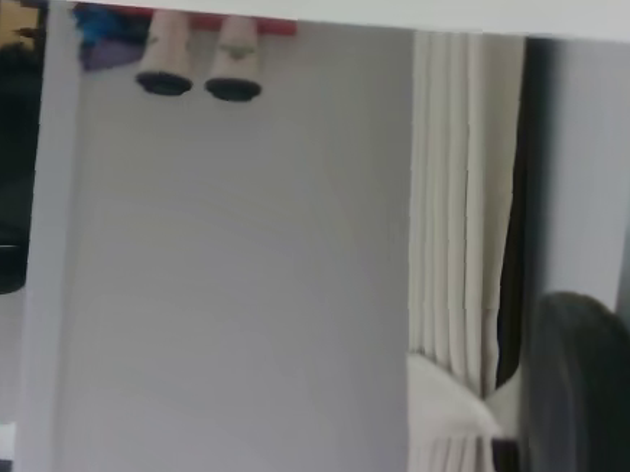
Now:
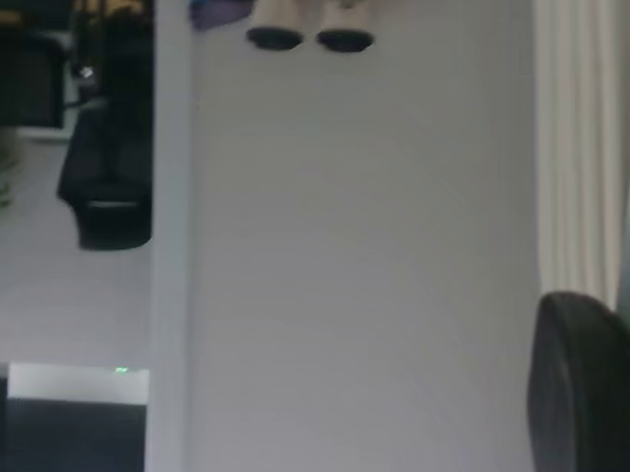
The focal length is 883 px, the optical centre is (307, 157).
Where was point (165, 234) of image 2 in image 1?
[38, 272]
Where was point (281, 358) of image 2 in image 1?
[153, 404]
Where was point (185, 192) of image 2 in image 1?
[65, 233]
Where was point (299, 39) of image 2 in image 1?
[188, 86]
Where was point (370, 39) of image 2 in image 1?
[257, 90]
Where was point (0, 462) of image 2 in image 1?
out of view
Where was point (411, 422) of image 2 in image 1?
[281, 470]
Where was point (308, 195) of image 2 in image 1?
[190, 240]
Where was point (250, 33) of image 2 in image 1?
[140, 77]
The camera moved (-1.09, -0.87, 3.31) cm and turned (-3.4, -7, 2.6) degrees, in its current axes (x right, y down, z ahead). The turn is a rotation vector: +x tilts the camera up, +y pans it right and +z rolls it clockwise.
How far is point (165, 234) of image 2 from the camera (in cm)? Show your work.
Match in image 1: (38, 272)
Lens distortion: small
Without the rotation = (38, 272) rotated by (3.4, 7, -2.6) degrees = (158, 226)
Shift in y = 226 - 234 = -8 px, too small to triangulate
Depth by eye ≈ 158.3 cm
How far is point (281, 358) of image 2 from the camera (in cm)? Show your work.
Match in image 1: (153, 404)
Lens distortion: small
Without the rotation = (153, 404) rotated by (3.4, 7, -2.6) degrees = (274, 350)
Shift in y = 350 - 358 = -8 px, too small to triangulate
Depth by eye ≈ 153.9 cm
